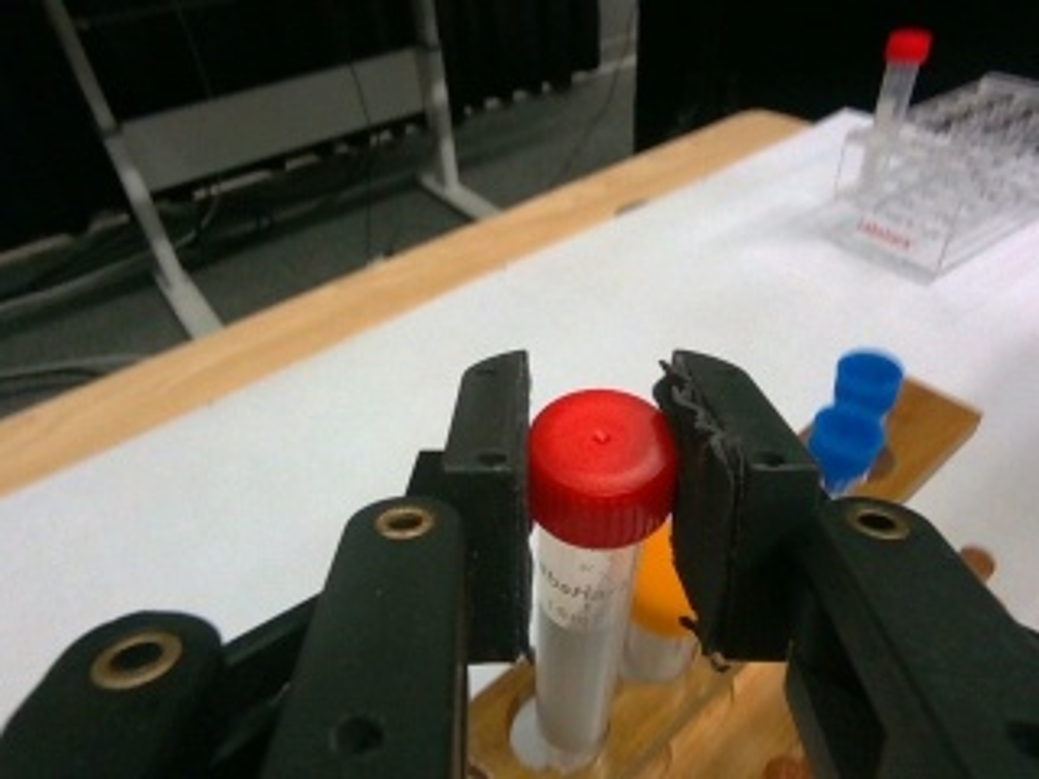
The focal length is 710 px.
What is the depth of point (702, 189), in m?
0.55
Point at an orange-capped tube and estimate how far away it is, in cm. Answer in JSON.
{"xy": [660, 647], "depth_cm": 14.4}
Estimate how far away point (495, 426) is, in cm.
8.4
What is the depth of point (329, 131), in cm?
171.9
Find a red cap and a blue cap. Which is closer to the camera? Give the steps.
Red cap: at (602, 449), depth ≈ 8.9 cm
Blue cap: at (845, 433), depth ≈ 16.8 cm
Depths: 8.9 < 16.8
Closer: red cap
